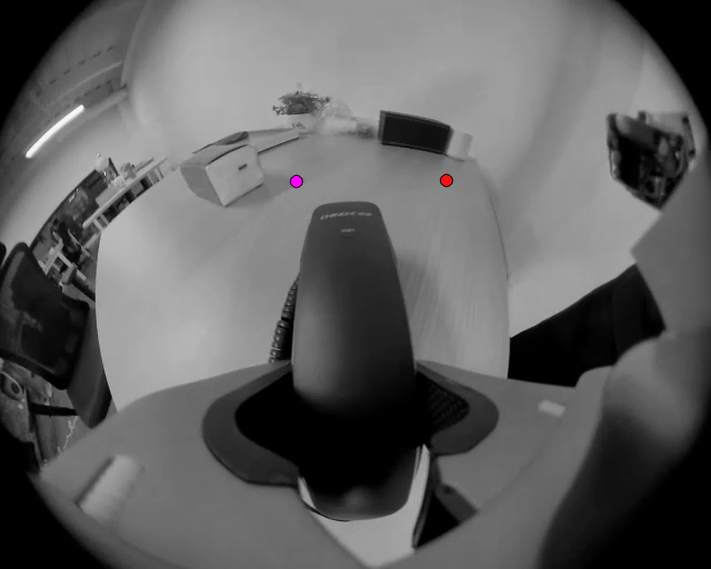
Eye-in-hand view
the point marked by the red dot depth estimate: 30.1 cm
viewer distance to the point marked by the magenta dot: 24.9 cm
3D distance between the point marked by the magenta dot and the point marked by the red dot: 30.2 cm
